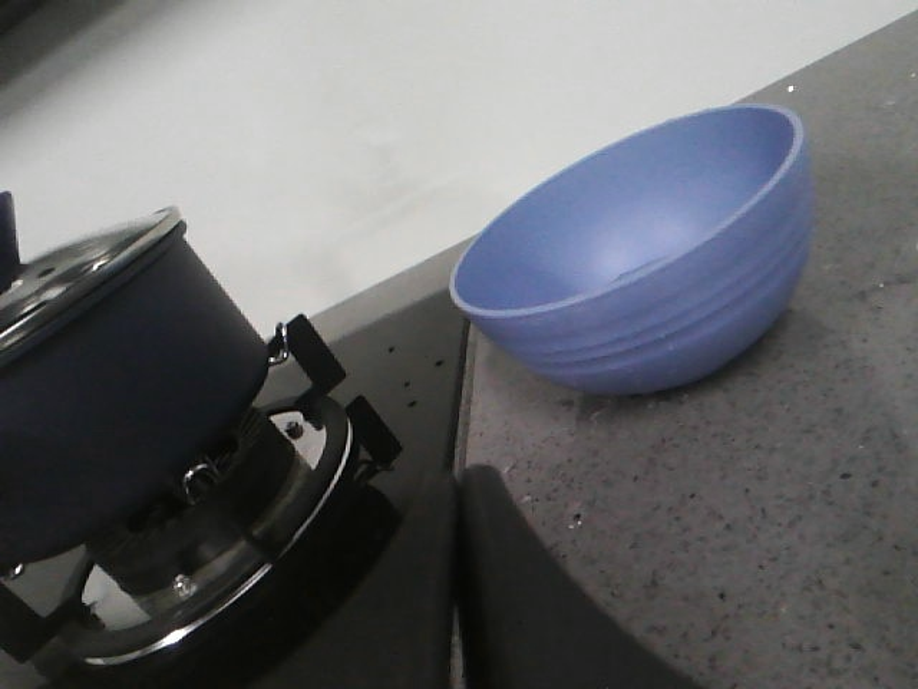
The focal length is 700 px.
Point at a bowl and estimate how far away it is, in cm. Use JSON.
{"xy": [623, 221], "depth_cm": 34.2}
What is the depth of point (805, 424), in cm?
24.1
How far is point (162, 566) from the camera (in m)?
0.336
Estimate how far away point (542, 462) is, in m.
0.295
